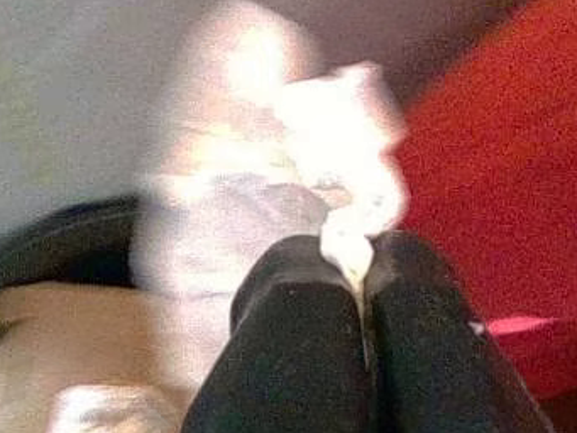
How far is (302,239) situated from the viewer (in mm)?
89

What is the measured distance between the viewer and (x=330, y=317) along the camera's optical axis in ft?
0.22

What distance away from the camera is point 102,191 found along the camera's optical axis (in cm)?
48.7

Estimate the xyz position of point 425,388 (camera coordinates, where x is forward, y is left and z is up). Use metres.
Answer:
(0.061, -0.012, -0.016)

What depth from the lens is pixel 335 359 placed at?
6.3 centimetres

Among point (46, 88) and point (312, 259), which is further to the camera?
point (46, 88)

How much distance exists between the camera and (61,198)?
18.68 inches

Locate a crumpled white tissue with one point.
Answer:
[261, 141]

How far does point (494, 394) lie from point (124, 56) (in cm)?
33.6

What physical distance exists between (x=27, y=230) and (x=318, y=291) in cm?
45.8

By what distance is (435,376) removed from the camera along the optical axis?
62 millimetres

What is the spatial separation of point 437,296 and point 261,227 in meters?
0.05

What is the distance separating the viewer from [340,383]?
0.06 m

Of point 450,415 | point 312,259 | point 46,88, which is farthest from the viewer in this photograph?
point 46,88

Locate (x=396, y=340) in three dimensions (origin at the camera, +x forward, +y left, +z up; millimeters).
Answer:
(68, -11, -12)

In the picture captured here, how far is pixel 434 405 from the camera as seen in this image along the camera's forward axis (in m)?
0.06

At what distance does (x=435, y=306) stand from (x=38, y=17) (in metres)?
0.29
